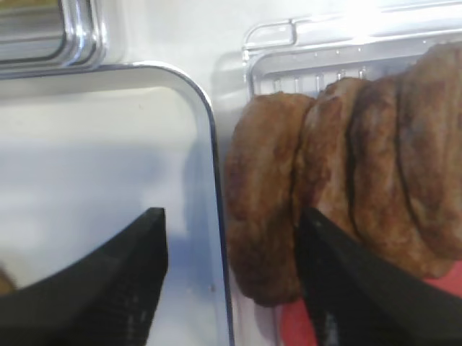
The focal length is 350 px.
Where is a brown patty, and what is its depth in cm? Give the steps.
Pixel: (258, 165)
Endpoints: (257, 303), (271, 95)
Size in the image = √((271 - 257)² + (303 - 95)²) = 208 px
Actual size ≈ 7.8 cm
Distance from the camera = focal length · actual size / size in the image = 350 · 7.8 / 208 = 13.1 cm
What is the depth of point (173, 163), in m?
0.19
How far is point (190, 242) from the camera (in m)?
0.20
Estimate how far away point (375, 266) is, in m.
0.08
